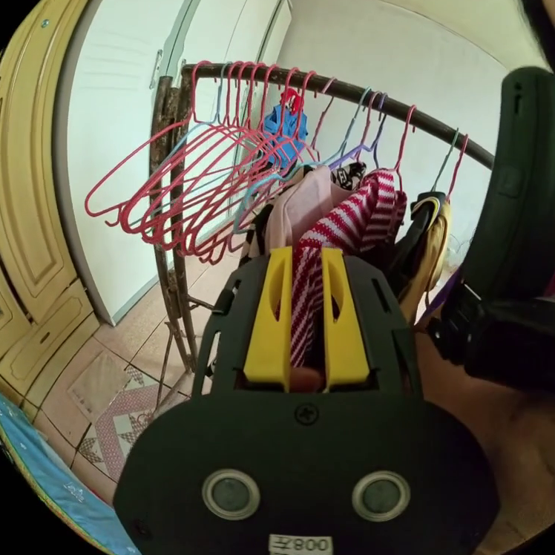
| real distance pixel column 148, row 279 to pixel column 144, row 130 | 146.0 cm |
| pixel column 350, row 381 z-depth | 6.3 cm |
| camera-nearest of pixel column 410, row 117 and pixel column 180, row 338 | Pixel column 410, row 117 |
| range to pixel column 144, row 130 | 120.0 cm |
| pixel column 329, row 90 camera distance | 37.2 cm |
